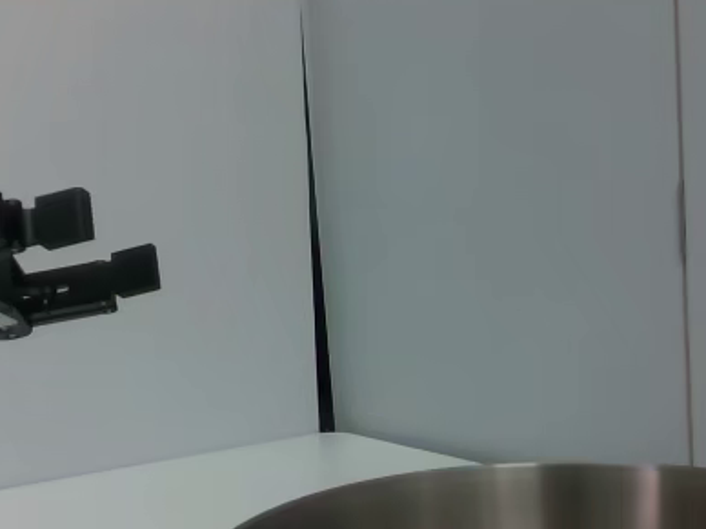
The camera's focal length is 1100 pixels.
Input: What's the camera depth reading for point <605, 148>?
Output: About 741mm.
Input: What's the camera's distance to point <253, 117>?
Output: About 980mm.
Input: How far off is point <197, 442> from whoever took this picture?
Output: About 958mm.
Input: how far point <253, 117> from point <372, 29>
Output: About 130mm.
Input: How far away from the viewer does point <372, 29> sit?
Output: About 935mm.
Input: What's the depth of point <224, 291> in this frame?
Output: About 968mm.
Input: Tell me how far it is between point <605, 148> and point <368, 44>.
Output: About 274mm.
